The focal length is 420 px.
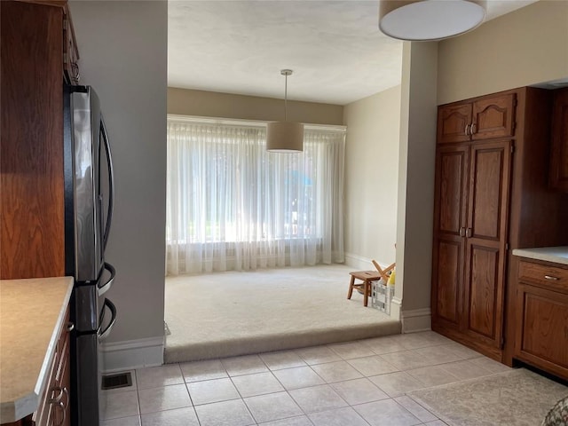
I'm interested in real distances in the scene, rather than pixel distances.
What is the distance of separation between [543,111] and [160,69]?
274 centimetres

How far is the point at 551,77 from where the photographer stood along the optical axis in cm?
277

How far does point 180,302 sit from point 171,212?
1.67 metres

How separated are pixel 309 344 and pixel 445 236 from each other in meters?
1.49

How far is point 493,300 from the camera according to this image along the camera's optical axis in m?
3.19

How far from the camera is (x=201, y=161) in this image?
5746 mm

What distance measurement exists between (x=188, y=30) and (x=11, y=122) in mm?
2022

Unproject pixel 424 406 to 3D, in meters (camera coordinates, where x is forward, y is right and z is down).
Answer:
(2.51, 0.84, 1.16)

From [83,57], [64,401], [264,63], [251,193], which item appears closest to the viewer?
[64,401]

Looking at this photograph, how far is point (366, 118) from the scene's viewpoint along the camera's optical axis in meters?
5.97

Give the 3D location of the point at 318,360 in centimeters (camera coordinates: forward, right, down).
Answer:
(316, 26, 112)

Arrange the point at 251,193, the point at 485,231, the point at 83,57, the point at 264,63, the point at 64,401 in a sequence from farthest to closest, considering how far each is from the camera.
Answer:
the point at 251,193
the point at 264,63
the point at 485,231
the point at 83,57
the point at 64,401

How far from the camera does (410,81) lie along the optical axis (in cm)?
360

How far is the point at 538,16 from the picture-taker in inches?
112

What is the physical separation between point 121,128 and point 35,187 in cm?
113

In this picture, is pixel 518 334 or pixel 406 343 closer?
pixel 518 334

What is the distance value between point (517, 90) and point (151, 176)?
8.78ft

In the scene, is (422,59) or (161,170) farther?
(422,59)

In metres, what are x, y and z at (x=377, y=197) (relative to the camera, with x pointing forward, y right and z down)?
(5.77, 1.29, -0.21)

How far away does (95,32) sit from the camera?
275 cm

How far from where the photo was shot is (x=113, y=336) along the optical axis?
9.49 feet

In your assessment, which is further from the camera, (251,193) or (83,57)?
(251,193)

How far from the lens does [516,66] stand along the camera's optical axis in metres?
3.00
